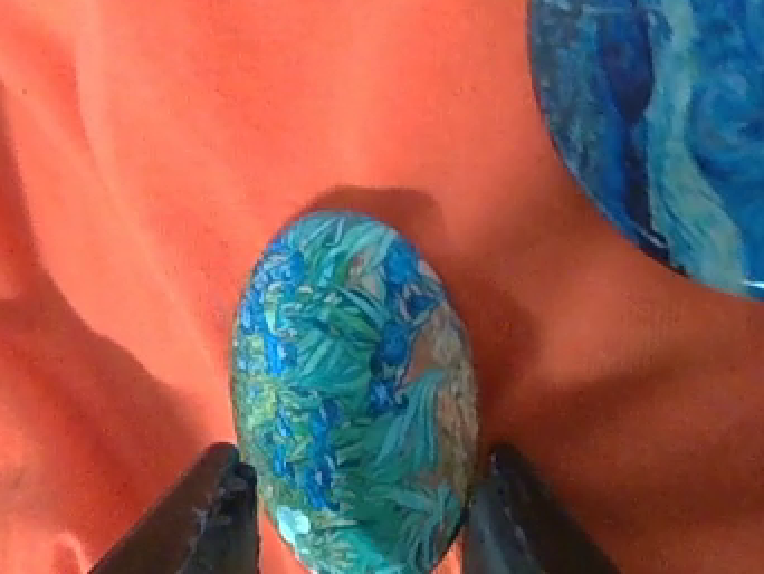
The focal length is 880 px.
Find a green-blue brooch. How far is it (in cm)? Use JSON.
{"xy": [354, 398], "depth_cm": 8.3}
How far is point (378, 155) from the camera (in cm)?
9.6
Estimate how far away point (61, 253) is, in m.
0.16
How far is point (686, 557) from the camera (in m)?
0.08
